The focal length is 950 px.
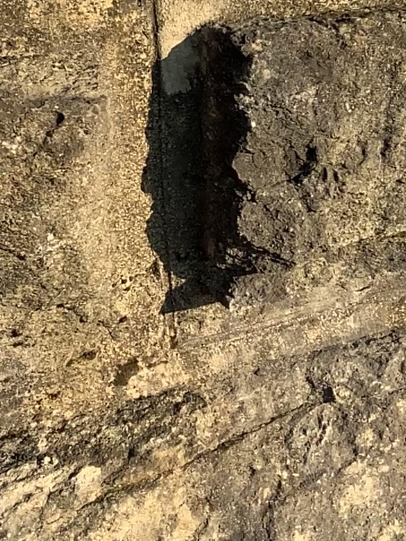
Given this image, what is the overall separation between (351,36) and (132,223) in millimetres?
305

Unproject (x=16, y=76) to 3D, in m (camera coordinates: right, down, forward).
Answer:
(-0.17, -0.17, 0.84)

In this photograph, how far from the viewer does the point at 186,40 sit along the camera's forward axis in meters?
0.96

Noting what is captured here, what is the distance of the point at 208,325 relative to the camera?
3.69 feet

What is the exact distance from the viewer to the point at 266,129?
95 cm

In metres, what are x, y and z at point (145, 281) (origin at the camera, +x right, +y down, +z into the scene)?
(-0.06, 0.01, 1.07)

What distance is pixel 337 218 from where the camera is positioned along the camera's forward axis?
1027 millimetres

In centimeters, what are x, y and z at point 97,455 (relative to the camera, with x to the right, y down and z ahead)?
(-11, 20, 105)

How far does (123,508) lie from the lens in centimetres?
105

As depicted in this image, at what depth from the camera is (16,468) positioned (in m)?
1.01

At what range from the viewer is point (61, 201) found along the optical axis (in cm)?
85

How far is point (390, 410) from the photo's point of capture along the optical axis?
1228 millimetres

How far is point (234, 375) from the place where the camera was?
45.0 inches
